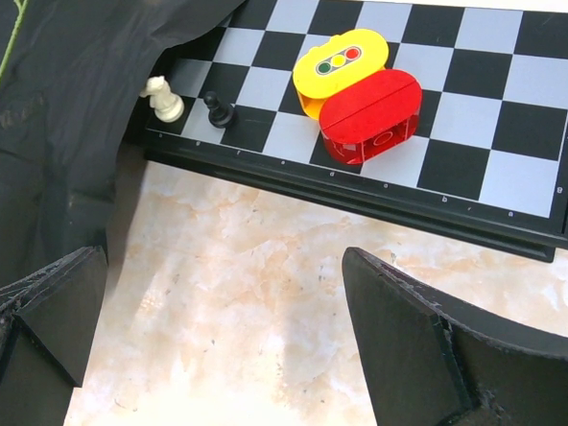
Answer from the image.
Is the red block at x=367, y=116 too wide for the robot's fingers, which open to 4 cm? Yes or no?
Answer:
yes
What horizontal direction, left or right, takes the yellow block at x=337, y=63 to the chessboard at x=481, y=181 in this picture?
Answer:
right
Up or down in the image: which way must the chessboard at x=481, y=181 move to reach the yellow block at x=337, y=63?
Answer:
up
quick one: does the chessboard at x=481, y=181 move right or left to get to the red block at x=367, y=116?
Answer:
left
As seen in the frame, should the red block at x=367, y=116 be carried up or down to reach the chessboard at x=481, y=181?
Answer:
down
